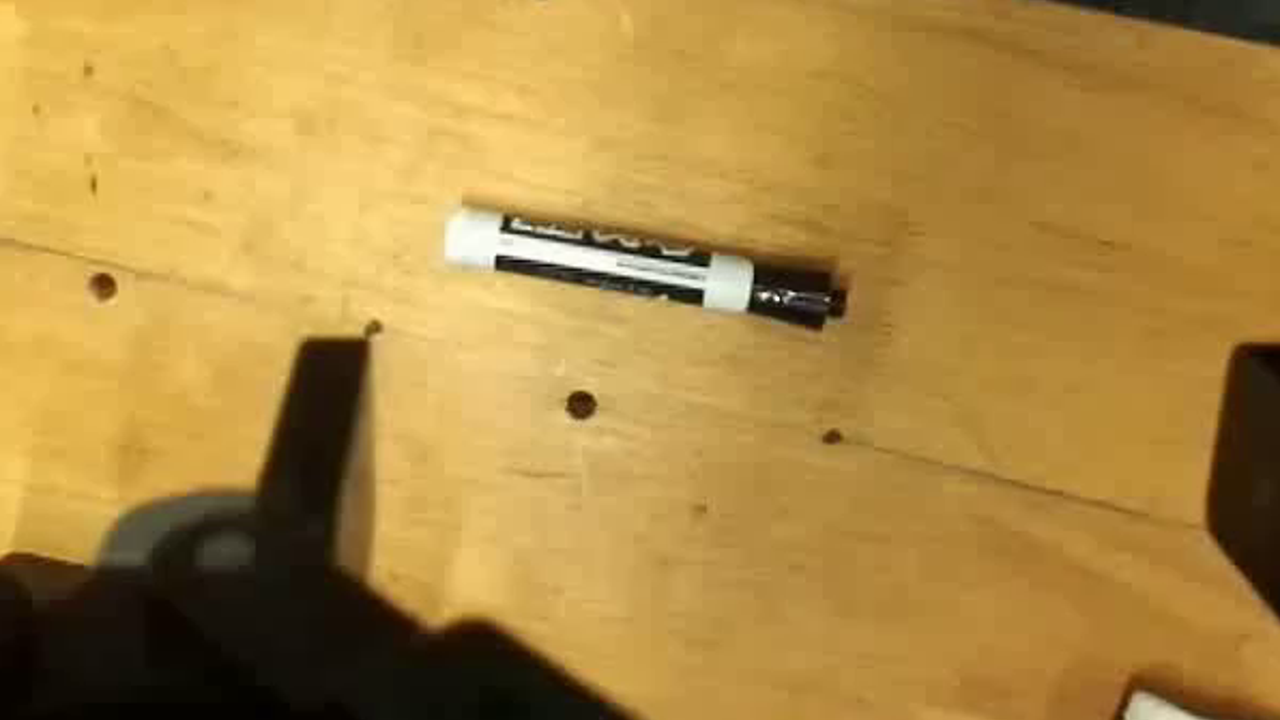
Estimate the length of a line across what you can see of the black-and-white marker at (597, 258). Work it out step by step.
Actual span ≈ 12.0 cm
Endpoints: (446, 233), (844, 301)
Span in the image = √((844 − 446)² + (301 − 233)²) = 404 px
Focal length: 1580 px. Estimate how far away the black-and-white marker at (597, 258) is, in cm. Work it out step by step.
Distance from the camera = focal length × actual span / span in the image = 1580 × 12.0 / 404 = 46.9 cm
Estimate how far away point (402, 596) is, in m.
0.508
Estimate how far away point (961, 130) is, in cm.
46.8
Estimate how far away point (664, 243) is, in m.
0.475
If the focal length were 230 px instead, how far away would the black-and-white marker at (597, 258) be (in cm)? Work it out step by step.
Distance from the camera = focal length × actual span / span in the image = 230 × 12.0 / 404 = 6.8 cm
